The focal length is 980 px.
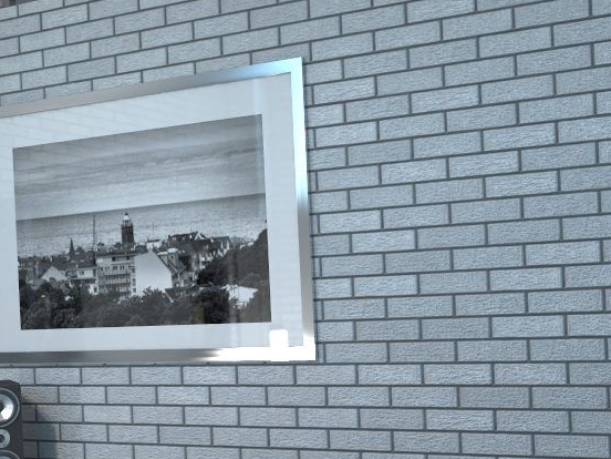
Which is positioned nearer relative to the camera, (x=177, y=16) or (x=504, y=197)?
(x=504, y=197)

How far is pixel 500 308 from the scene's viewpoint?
2.97 meters

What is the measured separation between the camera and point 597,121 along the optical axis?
284cm

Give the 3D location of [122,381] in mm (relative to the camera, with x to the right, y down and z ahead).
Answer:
(-679, 568, 3694)

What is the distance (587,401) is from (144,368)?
5.38 feet

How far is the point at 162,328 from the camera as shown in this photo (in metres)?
3.59

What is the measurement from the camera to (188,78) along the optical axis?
3.56 metres

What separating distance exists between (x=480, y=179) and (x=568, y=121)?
32cm

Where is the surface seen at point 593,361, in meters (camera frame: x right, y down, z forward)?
(0.85, 0.39, 2.82)

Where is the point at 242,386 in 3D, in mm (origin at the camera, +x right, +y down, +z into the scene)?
(-217, 547, 3429)

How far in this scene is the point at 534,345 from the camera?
291 cm

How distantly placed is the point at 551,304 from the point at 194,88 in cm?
149

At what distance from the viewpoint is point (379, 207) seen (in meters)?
3.19

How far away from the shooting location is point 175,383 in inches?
141

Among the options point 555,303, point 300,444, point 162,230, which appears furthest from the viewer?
point 162,230

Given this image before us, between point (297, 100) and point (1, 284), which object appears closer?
point (297, 100)

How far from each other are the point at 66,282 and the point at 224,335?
0.74m

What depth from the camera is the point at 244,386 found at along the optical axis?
11.2ft

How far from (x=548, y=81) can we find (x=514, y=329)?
0.75 meters

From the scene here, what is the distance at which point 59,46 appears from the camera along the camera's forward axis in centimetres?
389

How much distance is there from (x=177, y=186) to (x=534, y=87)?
1.33m

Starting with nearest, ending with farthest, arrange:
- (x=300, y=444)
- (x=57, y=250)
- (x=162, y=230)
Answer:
(x=300, y=444) → (x=162, y=230) → (x=57, y=250)
